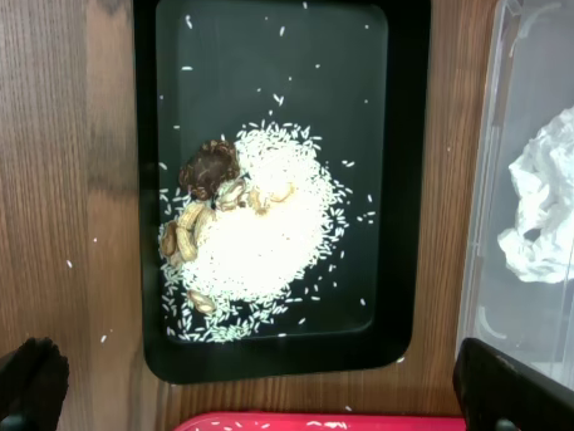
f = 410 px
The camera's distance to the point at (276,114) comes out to 29.3 centimetres.
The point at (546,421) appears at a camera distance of 6.8 centimetres.
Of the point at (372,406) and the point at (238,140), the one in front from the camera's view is the point at (238,140).
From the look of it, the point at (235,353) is 30.8 centimetres from the camera.
